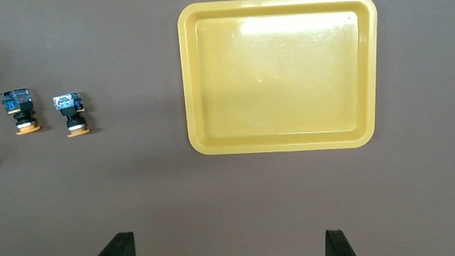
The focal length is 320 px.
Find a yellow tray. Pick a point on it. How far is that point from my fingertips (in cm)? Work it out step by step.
Where the fingertips would meet: pixel (230, 237), depth ≈ 16.4 cm
Yellow tray: pixel (280, 69), depth ≈ 58.0 cm
Forward = object depth - fingertip depth = 58.0 - 16.4 = 41.6 cm
Right of the fingertips ≈ 6.2 cm
Down from the fingertips ≈ -14.8 cm
Straight-line distance = √(forward² + right² + down²) = √(41.6² + 6.2² + (-14.8)²) = 44.6 cm
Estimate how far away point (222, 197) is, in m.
0.632
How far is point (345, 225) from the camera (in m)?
0.637
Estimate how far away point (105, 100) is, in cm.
60.0
